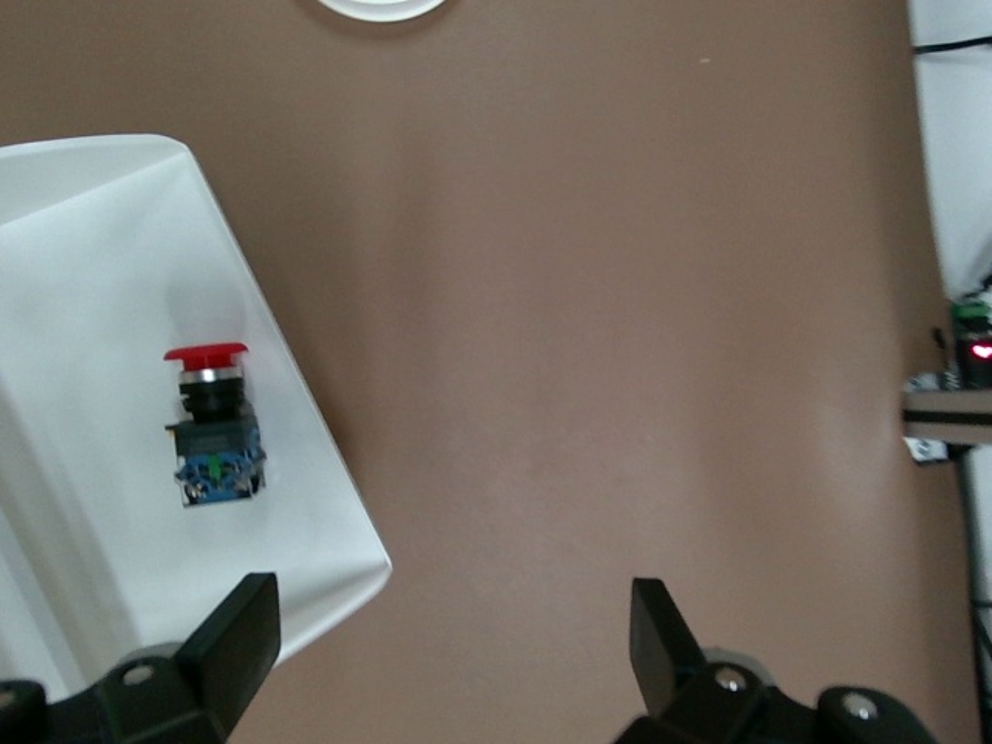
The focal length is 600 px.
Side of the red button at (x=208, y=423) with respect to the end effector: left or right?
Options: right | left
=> left
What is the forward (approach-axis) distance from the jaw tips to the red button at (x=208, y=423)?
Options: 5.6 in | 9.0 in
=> 5.6 in
